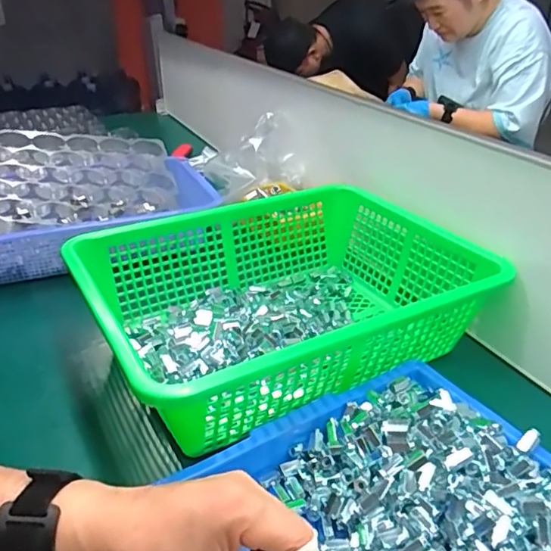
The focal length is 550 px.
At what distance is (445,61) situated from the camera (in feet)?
5.08

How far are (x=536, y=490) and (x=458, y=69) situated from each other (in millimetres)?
1364

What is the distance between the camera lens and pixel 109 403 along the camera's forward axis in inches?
21.72

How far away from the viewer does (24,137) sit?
2.791ft

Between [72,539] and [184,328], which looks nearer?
[72,539]

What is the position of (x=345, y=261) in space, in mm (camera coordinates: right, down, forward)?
(97, -19, 753)

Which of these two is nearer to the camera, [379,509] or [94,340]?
[379,509]

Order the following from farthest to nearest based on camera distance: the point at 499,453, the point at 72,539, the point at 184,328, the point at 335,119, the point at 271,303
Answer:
the point at 335,119 > the point at 271,303 > the point at 184,328 > the point at 499,453 > the point at 72,539

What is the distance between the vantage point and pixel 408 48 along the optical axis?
2.05 meters

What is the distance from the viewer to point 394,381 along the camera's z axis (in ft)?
1.65

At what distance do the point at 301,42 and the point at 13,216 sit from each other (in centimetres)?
146.4

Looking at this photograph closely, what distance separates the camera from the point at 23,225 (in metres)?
0.71

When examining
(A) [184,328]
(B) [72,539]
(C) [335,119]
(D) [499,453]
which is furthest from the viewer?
(C) [335,119]

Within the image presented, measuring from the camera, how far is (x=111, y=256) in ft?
2.03

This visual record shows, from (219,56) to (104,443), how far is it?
928mm

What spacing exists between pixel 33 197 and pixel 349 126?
476 mm

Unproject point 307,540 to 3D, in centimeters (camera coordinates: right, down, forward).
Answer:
(1.8, 14.9, 30.7)

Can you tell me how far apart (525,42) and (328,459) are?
4.150 feet

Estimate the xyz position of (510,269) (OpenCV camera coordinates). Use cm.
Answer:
(23.3, -0.6, 54.2)

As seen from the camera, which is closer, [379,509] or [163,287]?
[379,509]

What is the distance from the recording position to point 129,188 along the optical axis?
0.87 metres

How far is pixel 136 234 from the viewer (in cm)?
62.4

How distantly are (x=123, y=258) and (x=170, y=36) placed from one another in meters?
1.07
